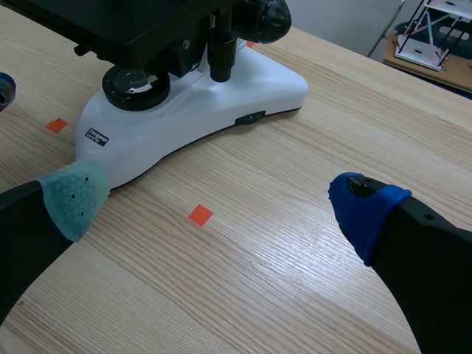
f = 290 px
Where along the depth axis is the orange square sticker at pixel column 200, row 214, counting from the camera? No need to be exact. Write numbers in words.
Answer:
thirty-one centimetres
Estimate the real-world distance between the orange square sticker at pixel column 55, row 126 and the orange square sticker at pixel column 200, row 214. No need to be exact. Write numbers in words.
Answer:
twenty-one centimetres
